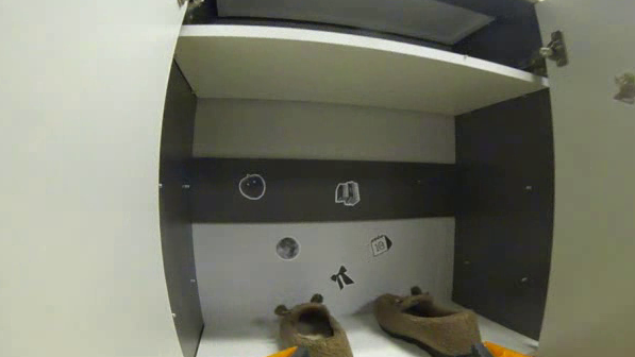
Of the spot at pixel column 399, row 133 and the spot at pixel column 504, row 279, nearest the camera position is the spot at pixel column 504, row 279.
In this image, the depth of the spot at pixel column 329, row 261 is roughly 59.4 cm.
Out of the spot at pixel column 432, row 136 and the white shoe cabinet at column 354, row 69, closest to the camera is the white shoe cabinet at column 354, row 69.
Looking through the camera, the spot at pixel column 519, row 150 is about 45.5 cm away.
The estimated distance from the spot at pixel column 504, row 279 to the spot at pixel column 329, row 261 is 30.9 cm.
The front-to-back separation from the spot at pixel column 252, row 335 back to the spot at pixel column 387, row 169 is 9.1 cm.
